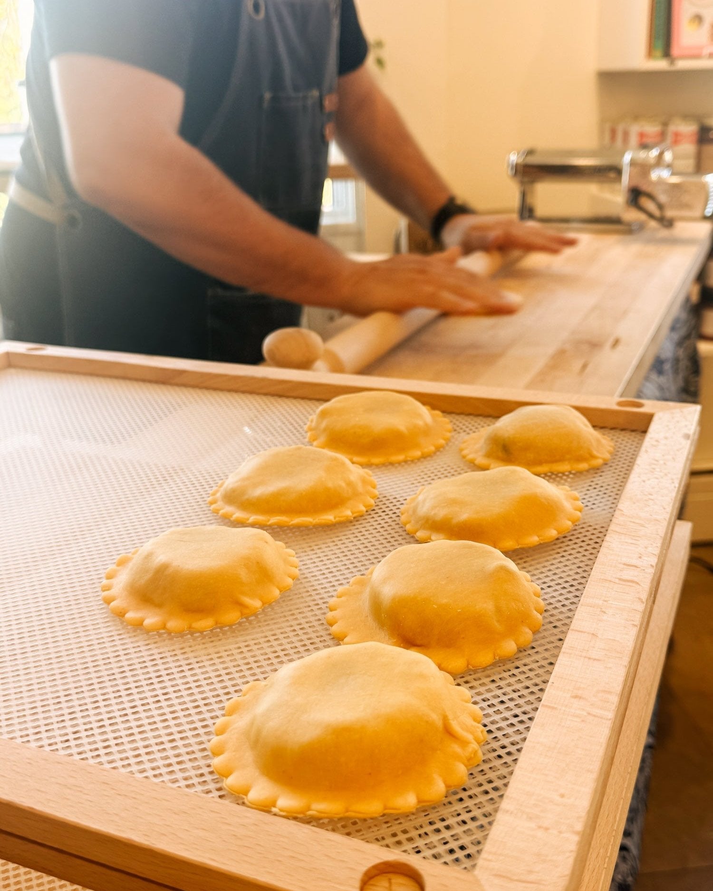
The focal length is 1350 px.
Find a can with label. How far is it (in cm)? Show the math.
Location: (684, 143)
Edges: (682, 118), (686, 172)
Span in pixels = sqrt((686 - 682)**2 + (172 - 118)**2) = 54 px
Actual span ~ 9.2 cm
Depth = focal length * actual span / span in pixels = 1350 * 9.2 / 54 = 230.0 cm
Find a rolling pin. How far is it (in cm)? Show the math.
Location: (365, 330)
Edges: (269, 364), (522, 254)
Span in pixels = sqrt((522 - 269)**2 + (364 - 254)**2) = 276 px
Actual span ~ 25.6 cm
Depth = focal length * actual span / span in pixels = 1350 * 25.6 / 276 = 125.2 cm
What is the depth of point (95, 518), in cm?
94.0
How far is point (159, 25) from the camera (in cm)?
120.0
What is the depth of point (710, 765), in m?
1.56
